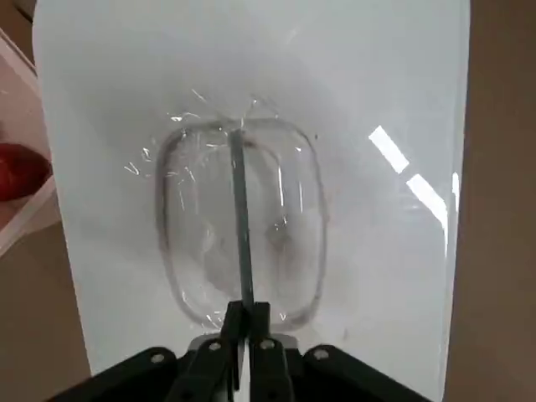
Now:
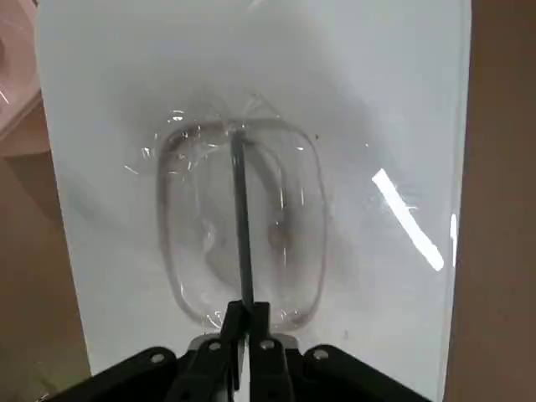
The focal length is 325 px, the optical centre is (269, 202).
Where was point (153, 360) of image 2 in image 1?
on the gripper
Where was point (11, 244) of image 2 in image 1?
[34, 326]
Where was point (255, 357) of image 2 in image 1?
on the gripper
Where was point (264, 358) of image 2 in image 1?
on the gripper
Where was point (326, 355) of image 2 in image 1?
on the gripper
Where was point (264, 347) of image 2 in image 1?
on the gripper
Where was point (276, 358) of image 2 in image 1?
on the gripper
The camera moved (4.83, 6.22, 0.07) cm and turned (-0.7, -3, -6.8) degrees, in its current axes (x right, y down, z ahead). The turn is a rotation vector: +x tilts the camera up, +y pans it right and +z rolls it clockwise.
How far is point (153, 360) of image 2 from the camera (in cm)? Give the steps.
In image 1: it moves with the camera, so can't triangulate
Depth ≈ 9.9 cm
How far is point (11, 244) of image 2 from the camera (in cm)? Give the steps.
In image 1: (34, 326)
Lens distortion: small
Corrected for the turn = (34, 326) rotated by (0.7, 3, 6.8) degrees = (48, 291)
Shift in y = 291 - 244 = 47 px
Pixels from centre = 291 - 202 = 89 px
Depth = (focal length * move down - pixels from centre * move ahead) / shift = (325 * 6.22 - 89 * 0.07) / 47 = (2021.5 - 6.23) / 47 = 2015.27 / 47 = 42.9 cm
